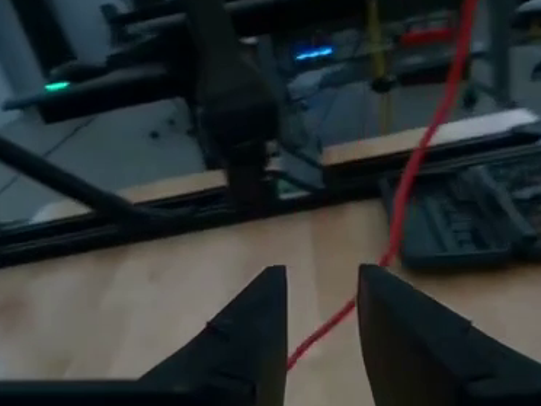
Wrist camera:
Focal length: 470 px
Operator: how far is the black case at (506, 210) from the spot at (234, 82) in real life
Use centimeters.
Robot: 29
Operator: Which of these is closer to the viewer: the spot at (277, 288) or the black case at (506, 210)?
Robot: spot at (277, 288)
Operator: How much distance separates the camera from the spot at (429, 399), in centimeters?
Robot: 7
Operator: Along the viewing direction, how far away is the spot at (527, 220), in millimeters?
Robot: 397
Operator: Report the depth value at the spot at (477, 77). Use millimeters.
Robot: 2855
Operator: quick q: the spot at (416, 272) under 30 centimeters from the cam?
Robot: No.
